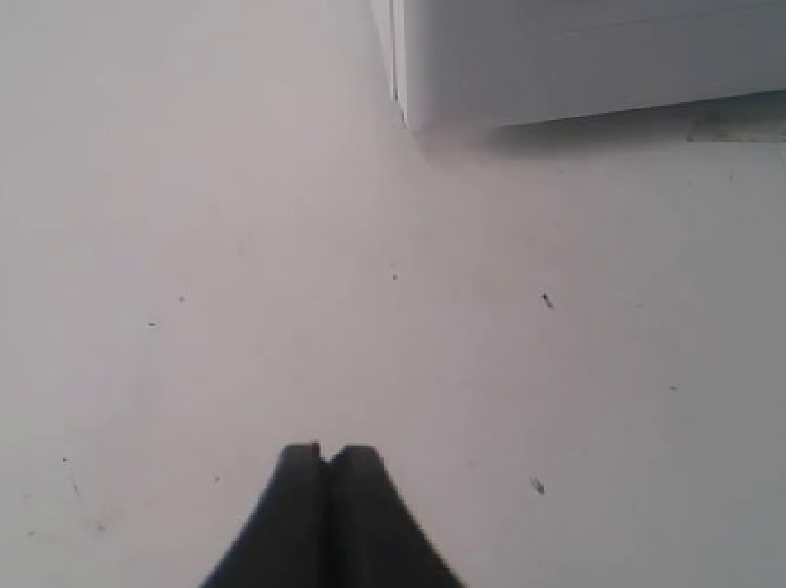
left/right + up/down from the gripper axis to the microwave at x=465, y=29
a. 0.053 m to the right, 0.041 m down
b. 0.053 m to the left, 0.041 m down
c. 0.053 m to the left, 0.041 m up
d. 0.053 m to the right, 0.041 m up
d.
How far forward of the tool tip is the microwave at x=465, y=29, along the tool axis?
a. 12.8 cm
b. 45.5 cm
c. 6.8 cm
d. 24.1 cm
d.
